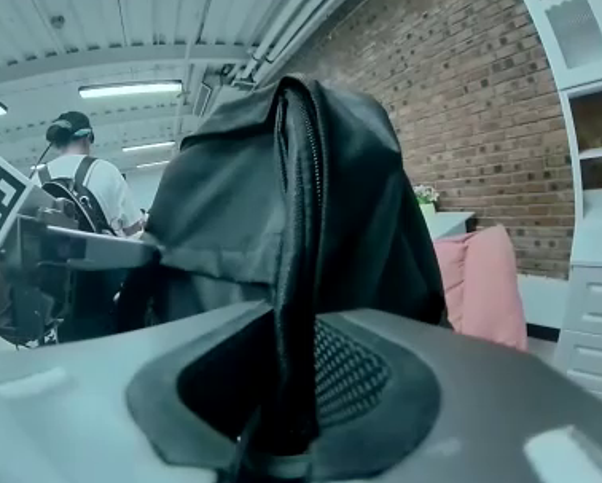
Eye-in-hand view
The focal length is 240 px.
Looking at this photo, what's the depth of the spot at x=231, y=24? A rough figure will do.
161 cm
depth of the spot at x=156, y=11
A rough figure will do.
116 cm
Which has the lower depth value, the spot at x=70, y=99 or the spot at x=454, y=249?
the spot at x=454, y=249
